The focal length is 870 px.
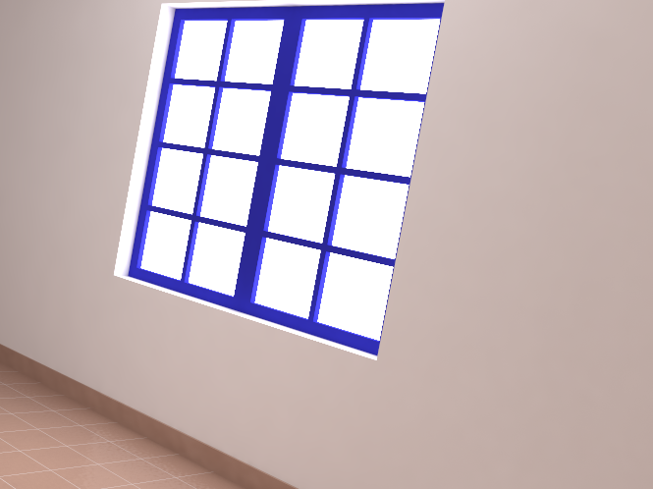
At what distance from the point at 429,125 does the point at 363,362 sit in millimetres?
960

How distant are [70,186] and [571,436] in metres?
3.08

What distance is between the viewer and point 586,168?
9.71ft

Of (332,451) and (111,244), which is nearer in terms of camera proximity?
(332,451)

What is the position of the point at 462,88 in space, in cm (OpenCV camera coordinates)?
(50, -58, 328)

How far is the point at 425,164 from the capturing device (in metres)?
3.35

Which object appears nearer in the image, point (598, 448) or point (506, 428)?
point (598, 448)

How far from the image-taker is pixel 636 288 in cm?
283

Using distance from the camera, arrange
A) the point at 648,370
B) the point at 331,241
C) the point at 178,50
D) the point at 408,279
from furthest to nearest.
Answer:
the point at 178,50 > the point at 331,241 > the point at 408,279 > the point at 648,370

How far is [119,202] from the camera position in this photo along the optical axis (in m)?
4.51

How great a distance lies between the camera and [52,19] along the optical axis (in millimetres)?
5062

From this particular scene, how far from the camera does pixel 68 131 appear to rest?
486 centimetres

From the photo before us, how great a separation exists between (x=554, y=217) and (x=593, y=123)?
34cm

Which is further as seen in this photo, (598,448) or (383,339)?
(383,339)

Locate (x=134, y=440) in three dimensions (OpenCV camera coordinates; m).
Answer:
(-0.92, 0.93, 4.12)

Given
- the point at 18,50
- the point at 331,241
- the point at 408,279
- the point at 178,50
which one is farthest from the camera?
the point at 18,50

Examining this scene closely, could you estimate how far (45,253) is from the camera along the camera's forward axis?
4.90 meters

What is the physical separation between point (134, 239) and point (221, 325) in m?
0.89

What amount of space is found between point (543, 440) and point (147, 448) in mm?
1914

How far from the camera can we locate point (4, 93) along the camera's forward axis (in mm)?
5336

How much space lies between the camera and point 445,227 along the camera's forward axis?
3.28 metres

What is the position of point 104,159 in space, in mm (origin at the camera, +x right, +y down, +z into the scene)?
(-1198, -459, 4626)

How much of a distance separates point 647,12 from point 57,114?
332cm
